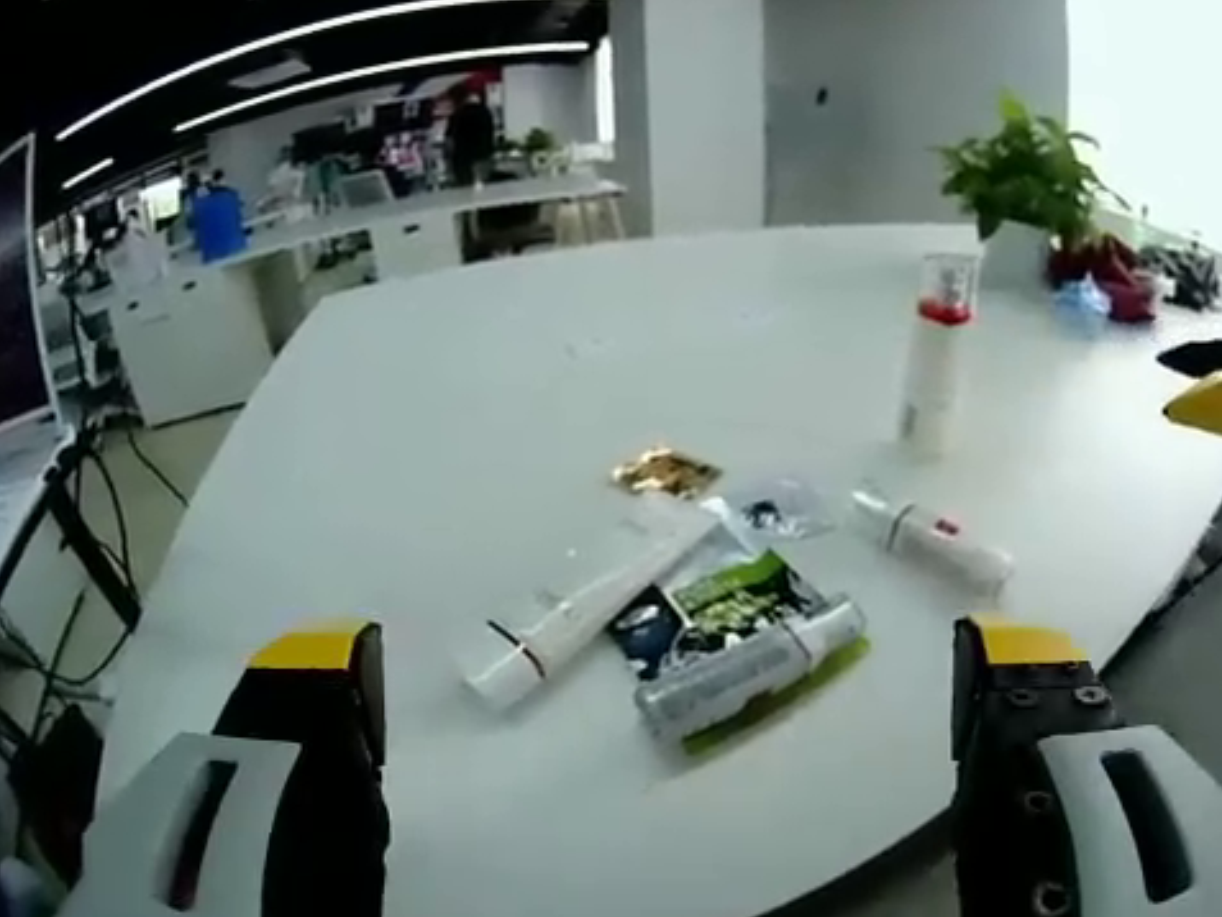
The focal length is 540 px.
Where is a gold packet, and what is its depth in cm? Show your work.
Location: (664, 470)
Opposite edges: (616, 466), (718, 478)
Size in the image = √((718 - 616)² + (478 - 466)²) = 103 px
Physical size ≈ 8.2 cm
Depth = focal length · physical size / size in the image = 540 · 8.2 / 103 = 43.0 cm
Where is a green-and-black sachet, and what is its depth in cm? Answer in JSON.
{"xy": [723, 608], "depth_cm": 29.5}
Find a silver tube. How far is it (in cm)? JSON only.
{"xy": [754, 669], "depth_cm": 22.8}
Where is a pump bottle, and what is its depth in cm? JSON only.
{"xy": [938, 352], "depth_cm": 37.6}
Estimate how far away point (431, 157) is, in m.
4.15
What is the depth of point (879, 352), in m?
0.61
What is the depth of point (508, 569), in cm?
33.4
